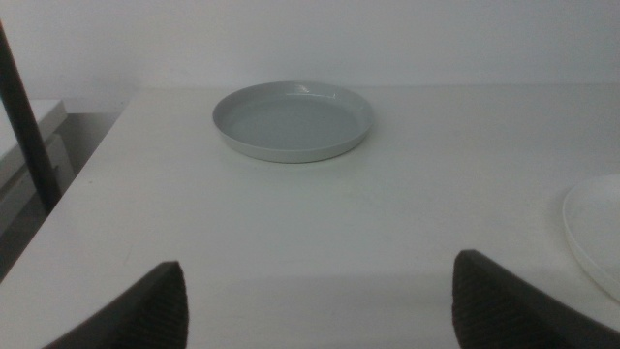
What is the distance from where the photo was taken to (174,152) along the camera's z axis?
1.519ft

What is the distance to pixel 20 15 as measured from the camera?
0.539 meters

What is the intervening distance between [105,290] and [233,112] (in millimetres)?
284

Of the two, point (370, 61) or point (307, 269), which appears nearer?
point (307, 269)

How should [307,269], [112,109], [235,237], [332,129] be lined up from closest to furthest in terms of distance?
[307,269] < [235,237] < [332,129] < [112,109]

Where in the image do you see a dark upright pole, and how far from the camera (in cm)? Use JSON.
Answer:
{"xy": [24, 127], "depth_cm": 37.1}

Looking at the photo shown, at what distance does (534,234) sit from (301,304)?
0.199 meters

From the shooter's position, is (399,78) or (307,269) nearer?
(307,269)

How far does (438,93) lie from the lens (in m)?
0.606

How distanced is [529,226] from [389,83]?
31.7 centimetres

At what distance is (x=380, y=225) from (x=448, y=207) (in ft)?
0.219

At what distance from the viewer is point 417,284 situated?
30.6cm

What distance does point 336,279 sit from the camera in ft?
1.014

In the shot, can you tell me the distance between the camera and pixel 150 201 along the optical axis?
0.389 metres

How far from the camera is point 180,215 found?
1.219ft

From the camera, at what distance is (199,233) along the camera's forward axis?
0.352 m

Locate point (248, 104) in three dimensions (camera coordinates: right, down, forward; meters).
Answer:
(-0.077, -0.089, 0.556)

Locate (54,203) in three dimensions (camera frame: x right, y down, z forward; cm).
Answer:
(-23.2, 2.6, 40.3)
